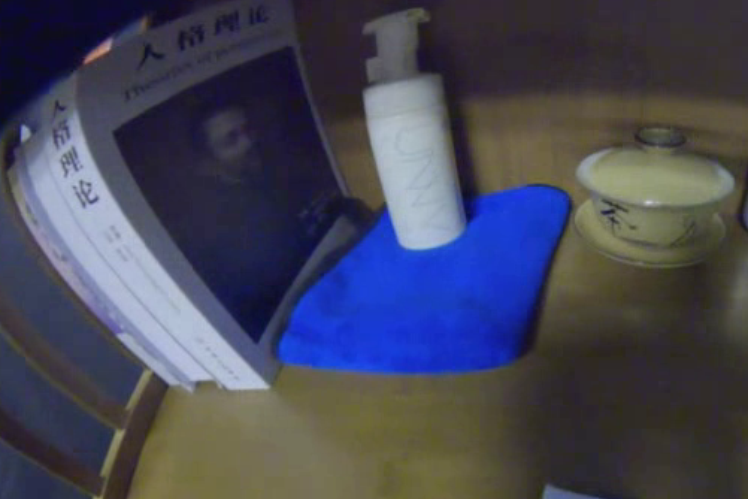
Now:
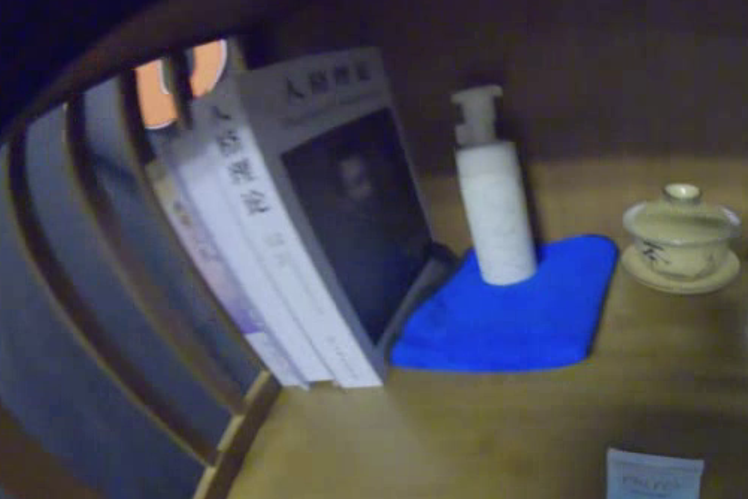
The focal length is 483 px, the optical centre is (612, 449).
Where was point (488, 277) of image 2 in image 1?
[405, 240]
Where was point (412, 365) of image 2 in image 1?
[303, 362]
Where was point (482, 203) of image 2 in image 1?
[395, 151]
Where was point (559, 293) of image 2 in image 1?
[489, 266]
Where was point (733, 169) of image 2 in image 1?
[729, 115]
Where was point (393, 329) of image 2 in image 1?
[281, 315]
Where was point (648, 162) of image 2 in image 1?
[619, 100]
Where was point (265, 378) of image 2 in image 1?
[146, 380]
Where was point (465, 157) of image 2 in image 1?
[375, 96]
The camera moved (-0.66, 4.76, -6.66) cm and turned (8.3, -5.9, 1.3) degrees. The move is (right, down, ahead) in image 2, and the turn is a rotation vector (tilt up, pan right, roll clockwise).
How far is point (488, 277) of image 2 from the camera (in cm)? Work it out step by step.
Match in image 1: (405, 240)
Lens distortion: too large to triangulate
Depth by eye ≈ 34.4 cm
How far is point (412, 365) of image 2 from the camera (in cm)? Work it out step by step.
Match in image 1: (303, 362)
Lens distortion: too large to triangulate
Depth by eye ≈ 30.4 cm
